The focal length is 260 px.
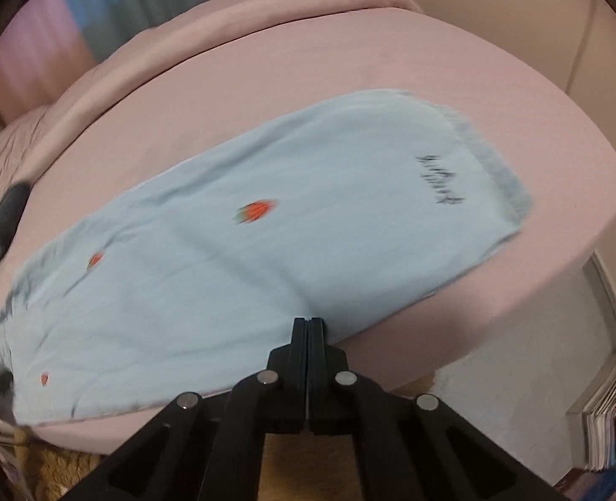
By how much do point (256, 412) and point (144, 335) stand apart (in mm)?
105

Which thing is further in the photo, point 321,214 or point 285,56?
point 285,56

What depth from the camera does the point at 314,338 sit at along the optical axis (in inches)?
3.80

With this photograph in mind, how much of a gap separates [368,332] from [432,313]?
32mm

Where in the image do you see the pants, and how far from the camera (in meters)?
[251, 247], 0.136 meters

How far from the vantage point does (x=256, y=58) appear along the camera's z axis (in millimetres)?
280

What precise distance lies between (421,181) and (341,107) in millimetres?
85

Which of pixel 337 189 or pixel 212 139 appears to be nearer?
pixel 337 189

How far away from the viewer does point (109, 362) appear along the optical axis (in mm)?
121

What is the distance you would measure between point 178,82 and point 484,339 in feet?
1.57

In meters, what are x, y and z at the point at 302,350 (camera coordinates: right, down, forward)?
(-0.002, 0.037, 0.091)

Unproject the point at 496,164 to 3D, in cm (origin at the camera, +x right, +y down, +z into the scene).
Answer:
(12.9, -6.0, 13.5)

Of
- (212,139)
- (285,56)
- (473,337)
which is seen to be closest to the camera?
(473,337)

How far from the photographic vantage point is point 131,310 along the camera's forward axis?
0.430 feet

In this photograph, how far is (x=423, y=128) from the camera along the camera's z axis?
154 millimetres

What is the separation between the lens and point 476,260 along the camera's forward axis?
0.11 meters

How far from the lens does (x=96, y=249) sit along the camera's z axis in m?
0.16

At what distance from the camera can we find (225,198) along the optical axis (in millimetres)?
155
